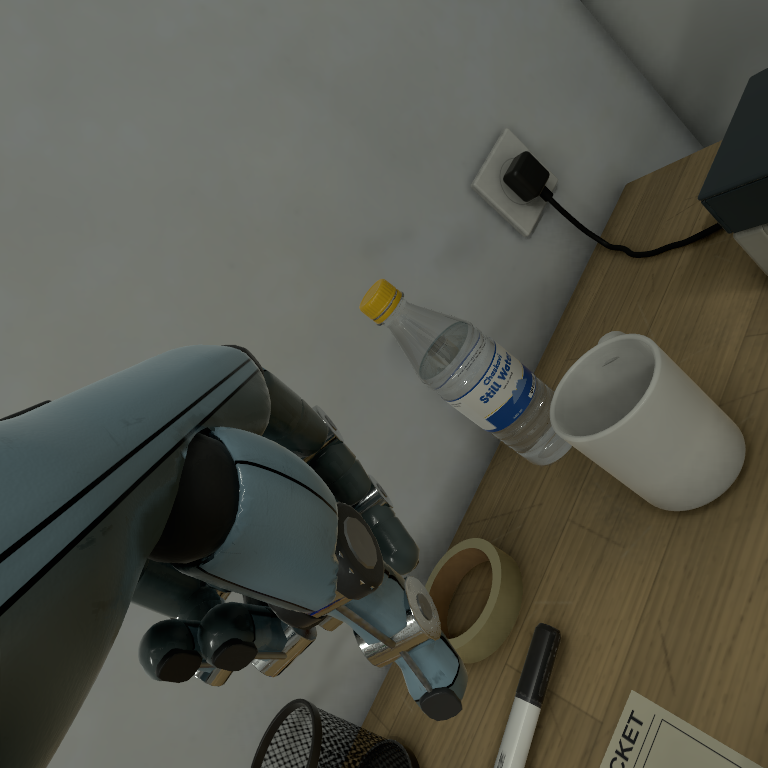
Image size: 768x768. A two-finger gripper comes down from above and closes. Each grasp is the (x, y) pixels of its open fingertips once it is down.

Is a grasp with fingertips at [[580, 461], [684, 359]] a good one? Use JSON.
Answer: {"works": true}

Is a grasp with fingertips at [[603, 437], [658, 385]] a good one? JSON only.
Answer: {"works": false, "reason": "misses"}

